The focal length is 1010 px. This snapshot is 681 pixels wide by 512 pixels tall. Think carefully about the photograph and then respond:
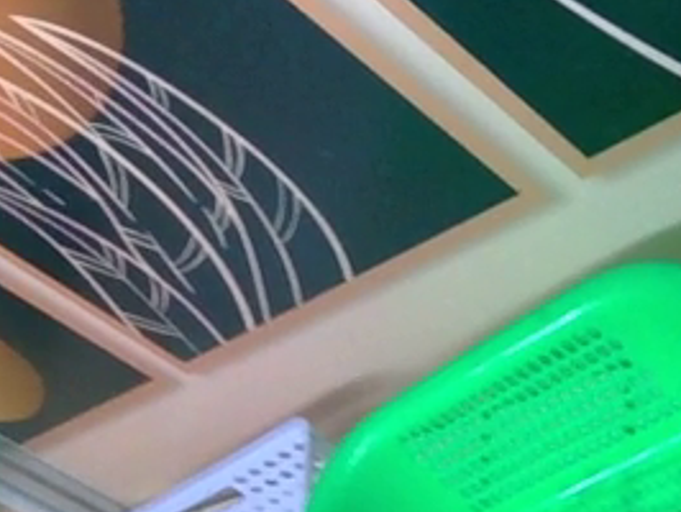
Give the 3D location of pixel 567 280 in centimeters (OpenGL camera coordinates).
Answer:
(13.1, -1.4, -62.2)

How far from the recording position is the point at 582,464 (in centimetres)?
57.2

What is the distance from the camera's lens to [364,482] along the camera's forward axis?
22.91 inches

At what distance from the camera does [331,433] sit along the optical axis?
80.3cm

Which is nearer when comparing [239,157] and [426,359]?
[239,157]

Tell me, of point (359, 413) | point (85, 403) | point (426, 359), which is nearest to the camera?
point (426, 359)

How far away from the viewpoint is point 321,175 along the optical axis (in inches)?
22.95

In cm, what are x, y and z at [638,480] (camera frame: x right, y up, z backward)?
(15.1, -11.5, -55.5)

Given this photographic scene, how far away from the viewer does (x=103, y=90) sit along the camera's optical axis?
551 mm

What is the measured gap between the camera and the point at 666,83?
502 mm

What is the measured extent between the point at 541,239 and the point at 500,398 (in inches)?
3.90

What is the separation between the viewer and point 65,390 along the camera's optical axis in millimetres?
821

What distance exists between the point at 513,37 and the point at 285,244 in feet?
0.683

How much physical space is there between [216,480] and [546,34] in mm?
388

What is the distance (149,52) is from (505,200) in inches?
8.35

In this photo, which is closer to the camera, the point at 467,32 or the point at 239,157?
the point at 467,32

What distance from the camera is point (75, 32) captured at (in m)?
0.520

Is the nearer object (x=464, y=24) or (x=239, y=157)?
(x=464, y=24)

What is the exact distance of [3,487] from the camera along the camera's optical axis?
2.989 ft

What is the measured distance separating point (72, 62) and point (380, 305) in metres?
0.255

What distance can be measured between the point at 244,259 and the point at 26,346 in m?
0.235

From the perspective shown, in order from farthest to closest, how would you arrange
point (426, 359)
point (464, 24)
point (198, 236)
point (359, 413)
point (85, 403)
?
point (85, 403), point (359, 413), point (426, 359), point (198, 236), point (464, 24)

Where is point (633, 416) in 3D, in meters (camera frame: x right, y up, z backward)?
(0.148, -0.082, -0.551)
